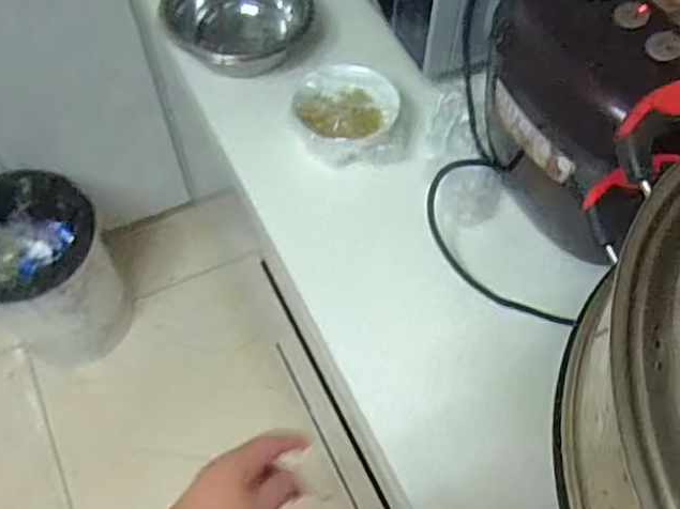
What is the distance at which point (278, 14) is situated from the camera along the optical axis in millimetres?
791

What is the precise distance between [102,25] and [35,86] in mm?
169

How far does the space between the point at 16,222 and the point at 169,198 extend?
389 millimetres

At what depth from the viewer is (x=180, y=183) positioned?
1600 mm

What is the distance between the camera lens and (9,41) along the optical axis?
1.179 meters

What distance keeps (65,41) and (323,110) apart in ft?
2.588

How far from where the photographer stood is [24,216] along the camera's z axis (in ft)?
4.267

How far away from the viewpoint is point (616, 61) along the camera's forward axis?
1.706ft

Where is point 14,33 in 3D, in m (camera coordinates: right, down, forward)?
(-0.562, -0.383, 1.177)

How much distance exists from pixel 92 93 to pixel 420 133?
0.900 metres

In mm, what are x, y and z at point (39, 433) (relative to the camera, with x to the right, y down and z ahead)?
(-656, 392, 1485)

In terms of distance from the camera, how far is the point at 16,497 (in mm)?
1459

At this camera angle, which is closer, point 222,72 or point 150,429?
point 222,72

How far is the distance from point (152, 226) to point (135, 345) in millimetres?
287

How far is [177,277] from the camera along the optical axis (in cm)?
157.4

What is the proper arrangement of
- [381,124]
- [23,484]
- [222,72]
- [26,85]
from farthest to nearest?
[23,484] → [26,85] → [222,72] → [381,124]

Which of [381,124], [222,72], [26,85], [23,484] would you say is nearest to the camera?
[381,124]

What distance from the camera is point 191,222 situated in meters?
1.585

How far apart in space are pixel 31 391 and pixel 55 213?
451 millimetres

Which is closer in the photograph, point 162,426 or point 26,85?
point 26,85

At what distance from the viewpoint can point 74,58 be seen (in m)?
1.293

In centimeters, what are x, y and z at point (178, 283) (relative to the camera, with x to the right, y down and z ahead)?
(-37.7, 6.9, 157.1)

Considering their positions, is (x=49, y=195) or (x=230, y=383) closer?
(x=49, y=195)
